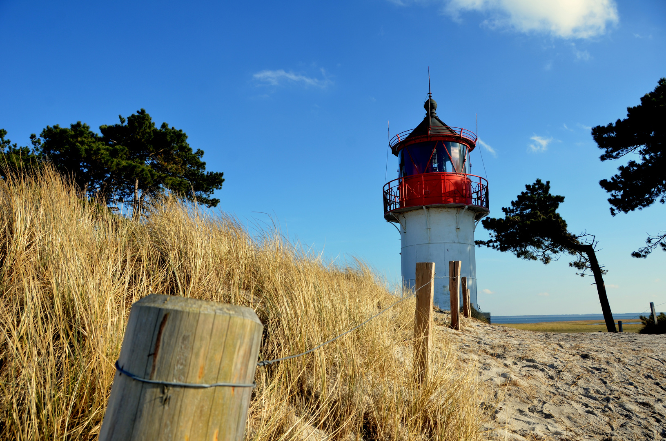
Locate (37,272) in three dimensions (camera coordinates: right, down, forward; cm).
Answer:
(-227, 40, 291)

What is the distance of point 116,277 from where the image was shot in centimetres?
295

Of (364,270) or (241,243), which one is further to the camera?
(364,270)

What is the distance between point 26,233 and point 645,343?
10.1 meters

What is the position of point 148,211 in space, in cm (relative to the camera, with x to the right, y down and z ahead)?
(-263, -12, 538)

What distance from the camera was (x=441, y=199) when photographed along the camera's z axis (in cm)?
1316

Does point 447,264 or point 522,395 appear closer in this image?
point 522,395

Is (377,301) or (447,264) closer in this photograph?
(377,301)

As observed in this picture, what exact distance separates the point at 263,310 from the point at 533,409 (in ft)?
9.84

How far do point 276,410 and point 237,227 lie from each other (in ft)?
10.0

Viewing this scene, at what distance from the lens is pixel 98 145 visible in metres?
13.2

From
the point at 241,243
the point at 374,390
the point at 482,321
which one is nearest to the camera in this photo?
the point at 374,390

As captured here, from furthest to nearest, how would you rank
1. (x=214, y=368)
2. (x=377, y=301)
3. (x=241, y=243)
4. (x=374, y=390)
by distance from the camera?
(x=377, y=301)
(x=241, y=243)
(x=374, y=390)
(x=214, y=368)

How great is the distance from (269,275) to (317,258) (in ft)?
3.95

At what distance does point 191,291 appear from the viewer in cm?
343

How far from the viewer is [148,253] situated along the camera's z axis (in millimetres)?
3936

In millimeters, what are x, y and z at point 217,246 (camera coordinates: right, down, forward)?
(-1316, 290, 4293)

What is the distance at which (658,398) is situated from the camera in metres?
4.42

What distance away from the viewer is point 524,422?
11.8 feet

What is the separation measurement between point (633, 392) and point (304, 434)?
14.8ft

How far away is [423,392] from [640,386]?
3787mm

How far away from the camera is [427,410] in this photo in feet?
9.43

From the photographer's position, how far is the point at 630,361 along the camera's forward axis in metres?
5.89
